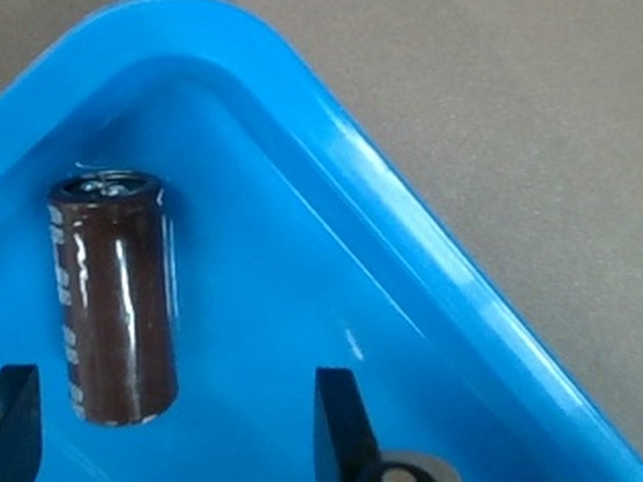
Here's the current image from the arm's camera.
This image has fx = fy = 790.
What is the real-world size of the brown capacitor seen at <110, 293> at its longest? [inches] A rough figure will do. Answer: I make the brown capacitor seen at <110, 293> about 3 in.
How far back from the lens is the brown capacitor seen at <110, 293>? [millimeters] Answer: Maybe 198 mm.
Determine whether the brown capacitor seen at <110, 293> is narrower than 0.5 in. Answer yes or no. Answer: no
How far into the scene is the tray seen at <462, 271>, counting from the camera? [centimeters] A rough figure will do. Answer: Somewhere near 19 cm.
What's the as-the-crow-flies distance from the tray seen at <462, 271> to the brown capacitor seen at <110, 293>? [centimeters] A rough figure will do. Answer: It's about 9 cm.
